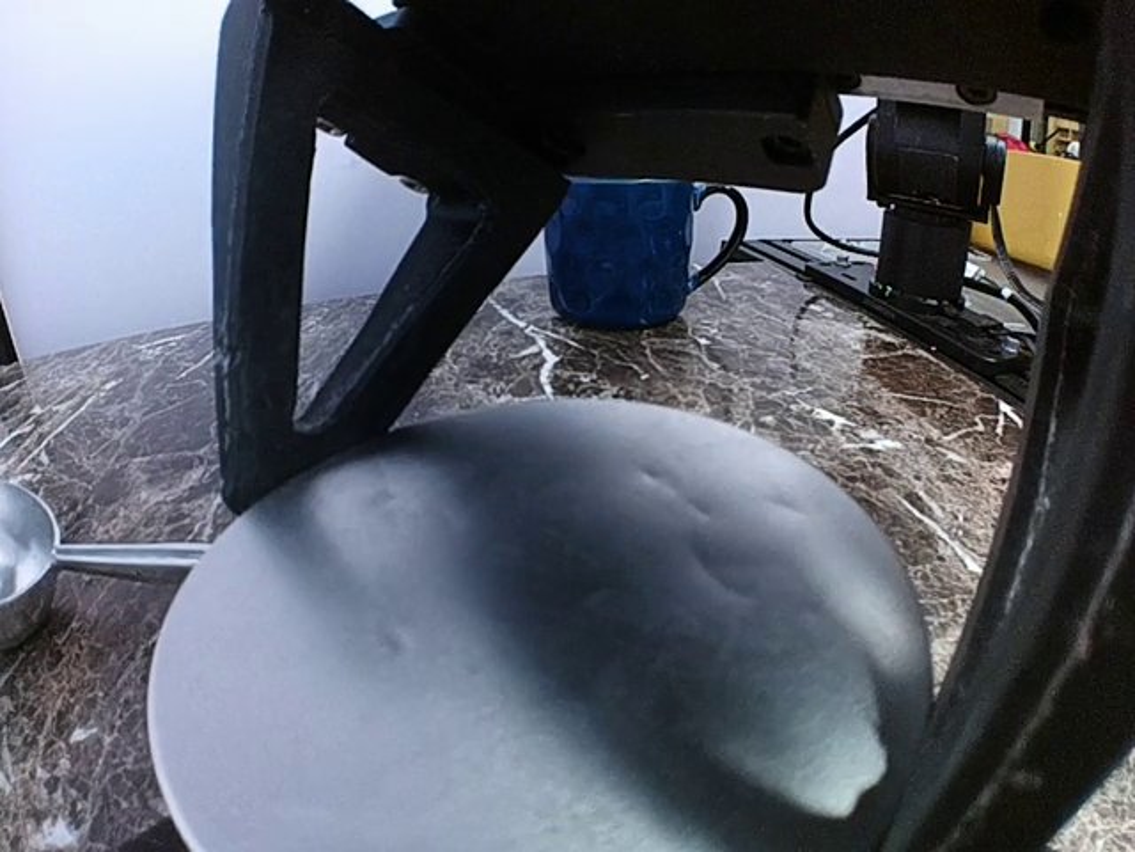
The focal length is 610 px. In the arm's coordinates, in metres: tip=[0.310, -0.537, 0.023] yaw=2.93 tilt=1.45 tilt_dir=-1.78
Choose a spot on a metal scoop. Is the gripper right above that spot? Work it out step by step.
Metal scoop: pixel (32, 551)
Going straight down, the gripper lands at: (568, 750)
Offset right in the picture ≈ -0.169 m
Offset up in the picture ≈ 0.049 m
Picture right, in the arm's axes = (cos(yaw), sin(yaw)) = (cos(2.93), sin(2.93)) = (-0.978, 0.210)
Picture up, in the arm's axes = (-sin(yaw), cos(yaw)) = (-0.210, -0.978)
Move = offset right * picture right + offset up * picture up = -0.169 * (-0.978, 0.210) + 0.049 * (-0.210, -0.978) = (0.155, -0.083) m
New position = tip + move = (0.310, -0.537) + (0.155, -0.083) = (0.465, -0.620) m
Length of the move = sqrt(0.155^2 + (-0.083)^2) = 0.176 m
Lined up (within 0.02 m)? 0.176 >= 0.02, so no
